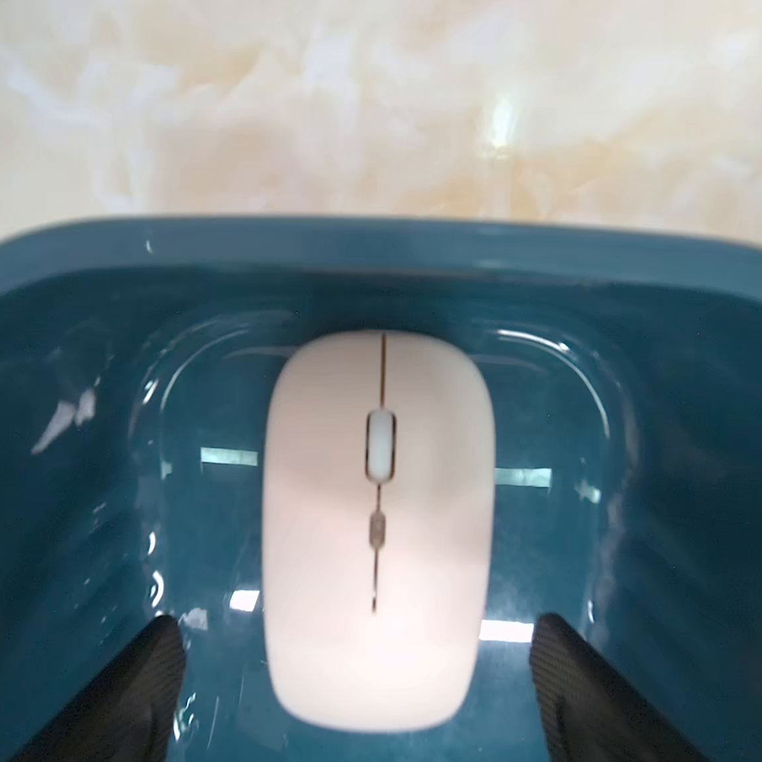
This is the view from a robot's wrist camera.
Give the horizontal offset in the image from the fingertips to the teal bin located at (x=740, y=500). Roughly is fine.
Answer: 3 inches to the right.
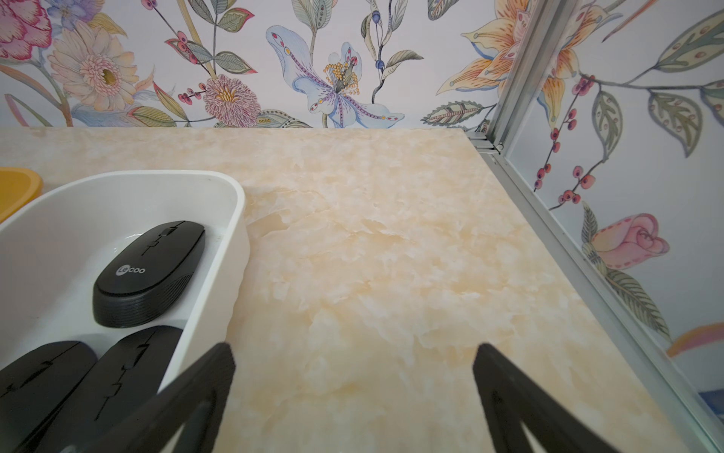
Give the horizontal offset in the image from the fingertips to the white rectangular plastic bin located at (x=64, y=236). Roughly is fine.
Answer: 10 inches to the left.
